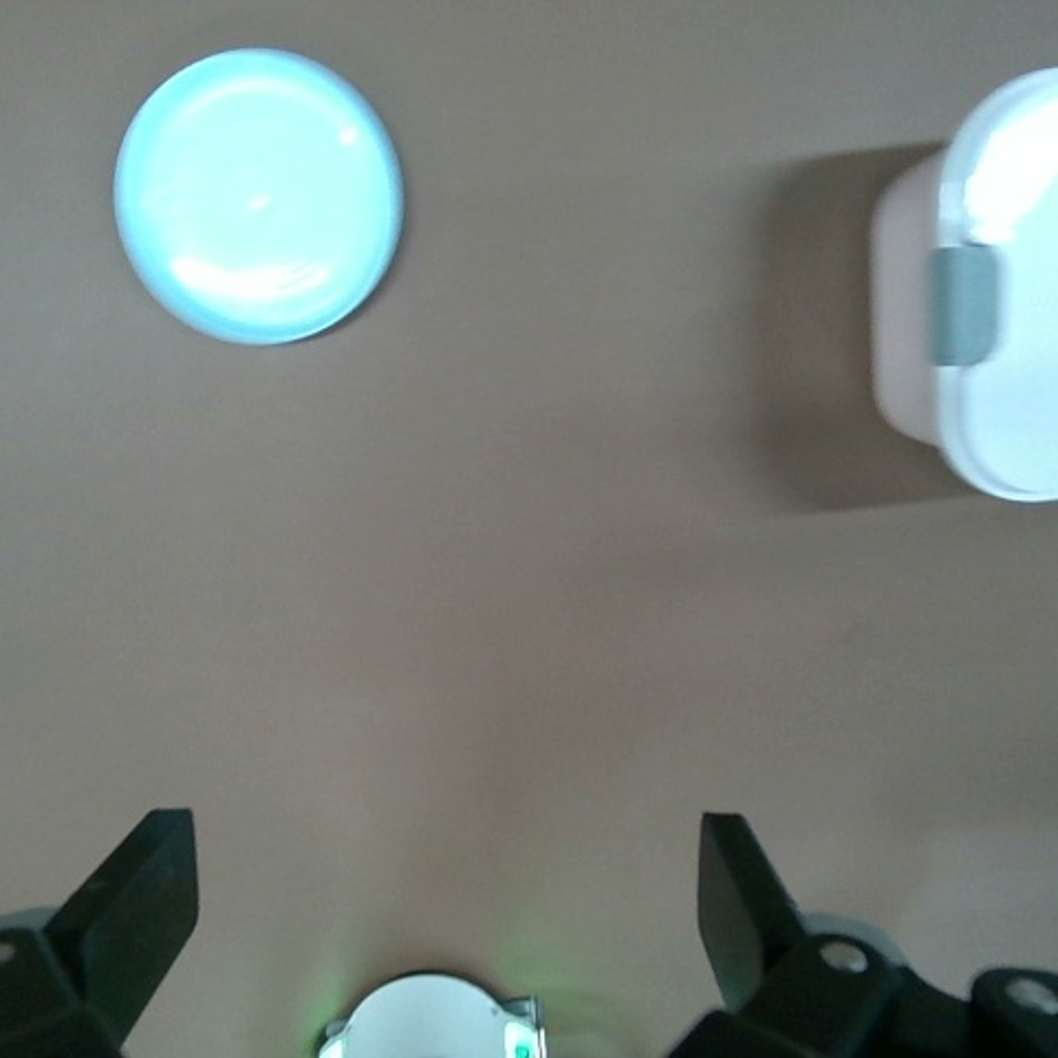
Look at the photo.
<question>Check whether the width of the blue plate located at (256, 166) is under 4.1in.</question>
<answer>No</answer>
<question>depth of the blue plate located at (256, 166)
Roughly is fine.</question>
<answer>Approximately 0.58m</answer>
